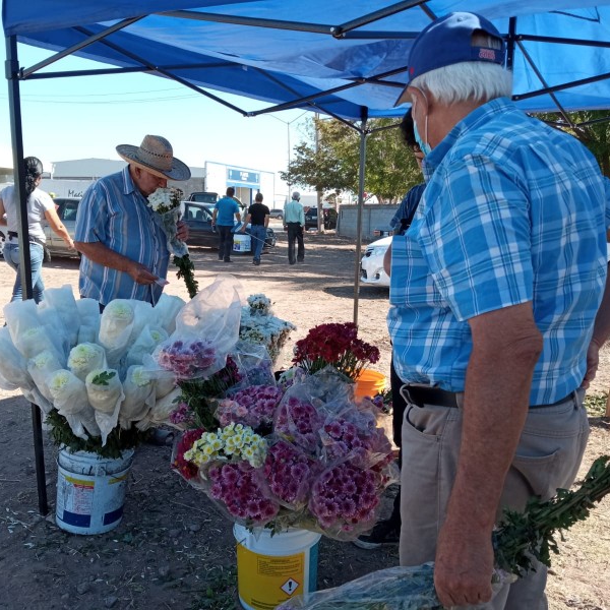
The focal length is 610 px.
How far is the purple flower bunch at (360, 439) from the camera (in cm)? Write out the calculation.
Edge pixels: (321, 438), (391, 446)
True span ≈ 23.8 cm
Apparent span = √((391 - 321)² + (446 - 438)²) = 70 px
Depth = focal length · true span / apparent span = 610 · 23.8 / 70 = 207.4 cm
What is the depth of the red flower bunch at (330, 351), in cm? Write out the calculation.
Edge pixels: (293, 351), (379, 351)
True span ≈ 34.9 cm
Apparent span = 379 - 293 = 86 px
Depth = focal length · true span / apparent span = 610 · 34.9 / 86 = 247.5 cm
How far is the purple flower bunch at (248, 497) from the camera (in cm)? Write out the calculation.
Edge pixels: (211, 496), (270, 496)
True span ≈ 19.4 cm
Apparent span = 270 - 211 = 59 px
Depth = focal length · true span / apparent span = 610 · 19.4 / 59 = 200.6 cm
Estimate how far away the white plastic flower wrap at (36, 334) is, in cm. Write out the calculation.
Edge pixels: (21, 301), (58, 358)
True span ≈ 31.2 cm
Apparent span = √((58 - 21)² + (358 - 301)²) = 68 px
Depth = focal length · true span / apparent span = 610 · 31.2 / 68 = 279.9 cm
